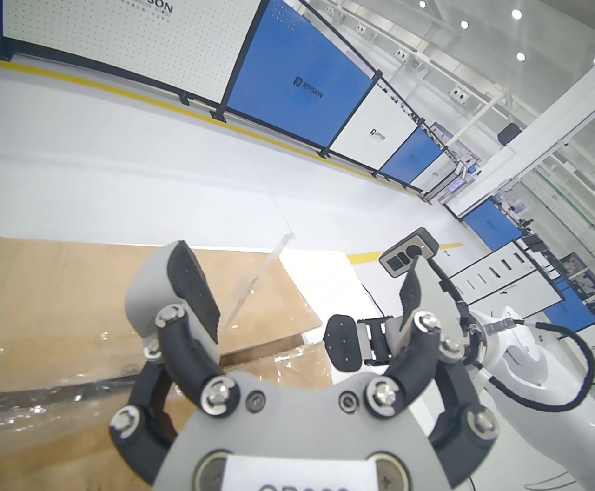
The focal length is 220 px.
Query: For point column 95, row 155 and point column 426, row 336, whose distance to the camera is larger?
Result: Point column 95, row 155
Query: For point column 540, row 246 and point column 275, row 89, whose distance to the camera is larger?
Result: Point column 540, row 246
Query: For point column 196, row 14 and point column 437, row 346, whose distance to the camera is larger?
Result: Point column 196, row 14
